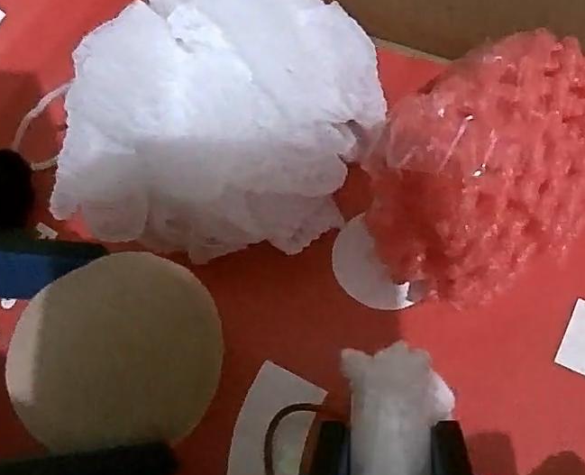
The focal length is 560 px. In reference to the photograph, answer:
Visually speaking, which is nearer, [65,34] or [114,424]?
[114,424]

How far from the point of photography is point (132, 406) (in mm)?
132

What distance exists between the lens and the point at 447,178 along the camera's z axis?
0.117 metres

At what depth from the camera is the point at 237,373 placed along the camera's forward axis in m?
0.151

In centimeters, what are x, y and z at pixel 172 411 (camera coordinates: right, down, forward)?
(-3.2, 4.4, 13.7)

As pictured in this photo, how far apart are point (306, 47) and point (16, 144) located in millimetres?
127

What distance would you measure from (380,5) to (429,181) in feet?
0.299

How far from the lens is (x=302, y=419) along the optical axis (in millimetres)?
141

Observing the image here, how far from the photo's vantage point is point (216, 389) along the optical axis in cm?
14.8

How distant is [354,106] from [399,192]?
0.98 inches

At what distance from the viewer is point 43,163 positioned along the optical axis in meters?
0.207

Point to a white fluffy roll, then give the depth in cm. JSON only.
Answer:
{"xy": [391, 436], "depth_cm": 10.5}

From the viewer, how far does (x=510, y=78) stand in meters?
0.117

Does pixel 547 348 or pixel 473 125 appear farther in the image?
pixel 547 348

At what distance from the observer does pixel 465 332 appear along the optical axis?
14.5 cm

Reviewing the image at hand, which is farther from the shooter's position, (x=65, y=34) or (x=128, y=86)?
(x=65, y=34)

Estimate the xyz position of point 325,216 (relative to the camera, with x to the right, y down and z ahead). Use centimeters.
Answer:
(0.9, -0.6, 15.4)

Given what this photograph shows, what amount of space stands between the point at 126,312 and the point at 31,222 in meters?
0.086
